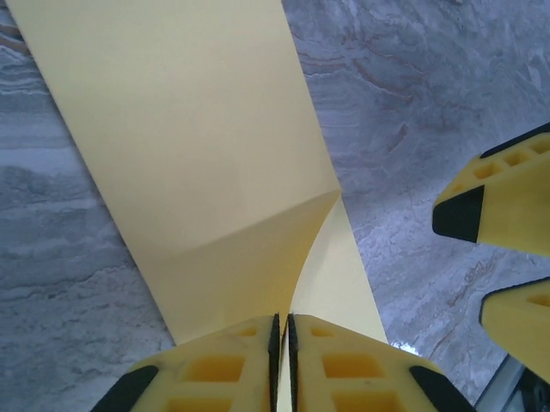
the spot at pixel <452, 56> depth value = 22.7 cm
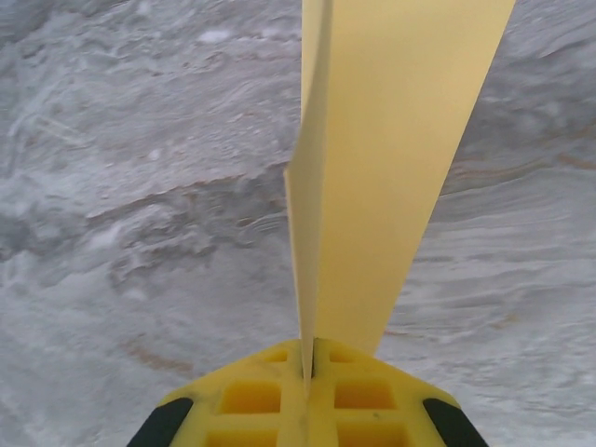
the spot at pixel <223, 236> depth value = 26.0 cm
